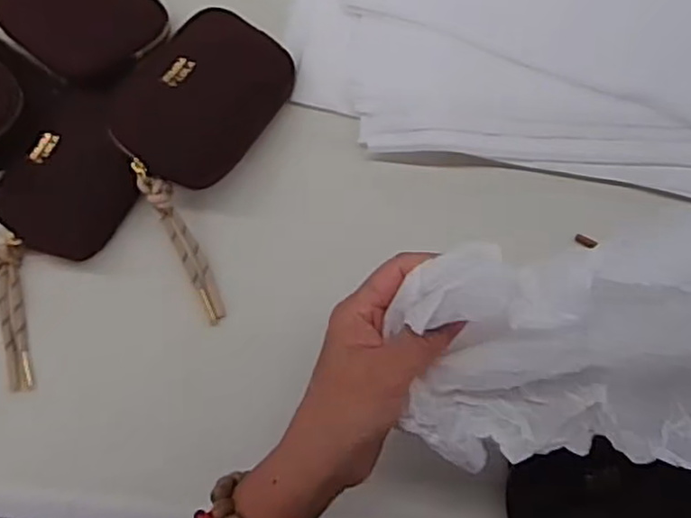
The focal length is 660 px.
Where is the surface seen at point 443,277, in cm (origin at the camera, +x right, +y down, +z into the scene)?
(4.8, 0.9, 31.2)

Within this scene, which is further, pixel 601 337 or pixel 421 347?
pixel 421 347

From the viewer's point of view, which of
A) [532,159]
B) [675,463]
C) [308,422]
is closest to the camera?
[675,463]

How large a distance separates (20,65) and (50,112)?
0.118 feet

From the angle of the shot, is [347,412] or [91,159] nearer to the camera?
[347,412]

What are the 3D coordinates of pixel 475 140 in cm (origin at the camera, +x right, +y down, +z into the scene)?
(8.7, -7.9, 42.5)

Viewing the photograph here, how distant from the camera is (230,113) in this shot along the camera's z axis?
445 millimetres

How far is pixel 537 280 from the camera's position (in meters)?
0.295

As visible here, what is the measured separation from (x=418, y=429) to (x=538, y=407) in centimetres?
6.1

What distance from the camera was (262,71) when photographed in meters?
0.448

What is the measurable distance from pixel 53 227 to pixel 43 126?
2.65 inches

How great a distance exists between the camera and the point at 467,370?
32.3 cm

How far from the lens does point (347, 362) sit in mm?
335

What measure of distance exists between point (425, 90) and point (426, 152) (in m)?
0.042

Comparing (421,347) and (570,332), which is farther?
(421,347)

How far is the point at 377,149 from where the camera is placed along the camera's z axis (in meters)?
0.443

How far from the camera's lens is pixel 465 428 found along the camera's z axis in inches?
13.01

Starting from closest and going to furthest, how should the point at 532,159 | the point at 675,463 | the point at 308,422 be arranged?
the point at 675,463
the point at 308,422
the point at 532,159

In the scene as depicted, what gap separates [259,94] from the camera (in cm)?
44.8

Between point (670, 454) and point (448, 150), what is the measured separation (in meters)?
0.228

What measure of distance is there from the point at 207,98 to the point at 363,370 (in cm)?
21.9

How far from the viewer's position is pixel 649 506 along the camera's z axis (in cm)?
38.3

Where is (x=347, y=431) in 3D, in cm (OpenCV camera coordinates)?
(0.3, 8.2, 32.8)
